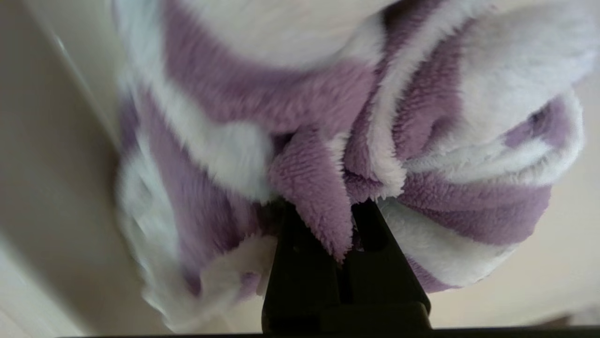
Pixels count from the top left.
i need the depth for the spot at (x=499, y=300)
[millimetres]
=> 167 mm
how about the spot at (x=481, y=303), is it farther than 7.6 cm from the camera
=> Yes
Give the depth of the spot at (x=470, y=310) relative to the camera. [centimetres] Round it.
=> 17 cm
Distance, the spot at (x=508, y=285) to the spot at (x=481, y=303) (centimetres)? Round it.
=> 2 cm
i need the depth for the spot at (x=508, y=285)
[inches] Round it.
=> 6 in
